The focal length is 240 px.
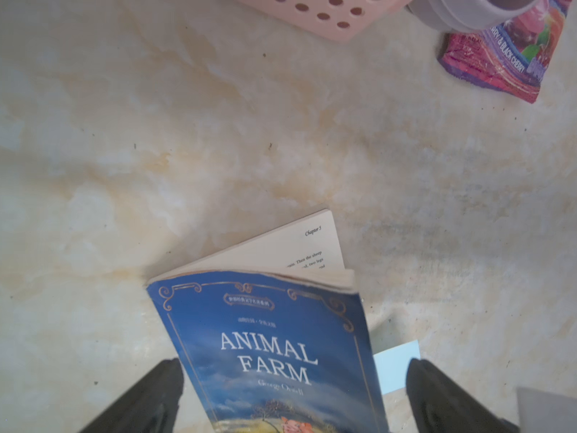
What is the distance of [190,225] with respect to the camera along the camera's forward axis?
0.552 feet

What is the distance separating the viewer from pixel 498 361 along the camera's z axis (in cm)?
34.1

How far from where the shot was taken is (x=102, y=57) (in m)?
0.135

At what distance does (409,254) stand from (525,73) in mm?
193

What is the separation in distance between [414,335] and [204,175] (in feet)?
0.882

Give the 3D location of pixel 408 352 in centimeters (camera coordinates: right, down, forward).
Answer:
(13.3, 14.1, 27.0)

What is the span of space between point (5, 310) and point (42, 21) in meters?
0.153

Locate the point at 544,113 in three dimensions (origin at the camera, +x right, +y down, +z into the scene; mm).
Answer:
(294, -111, 289)

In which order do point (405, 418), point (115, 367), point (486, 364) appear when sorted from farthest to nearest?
point (486, 364)
point (405, 418)
point (115, 367)

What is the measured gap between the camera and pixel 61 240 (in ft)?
0.466

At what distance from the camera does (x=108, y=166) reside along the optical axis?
0.475 ft

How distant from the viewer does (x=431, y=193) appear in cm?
24.6

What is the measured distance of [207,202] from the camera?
170 mm

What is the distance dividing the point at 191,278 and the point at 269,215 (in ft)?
0.229

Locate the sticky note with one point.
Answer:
(396, 364)

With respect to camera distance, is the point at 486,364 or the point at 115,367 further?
the point at 486,364

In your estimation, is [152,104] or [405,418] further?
[405,418]

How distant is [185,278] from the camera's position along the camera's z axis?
0.545 feet
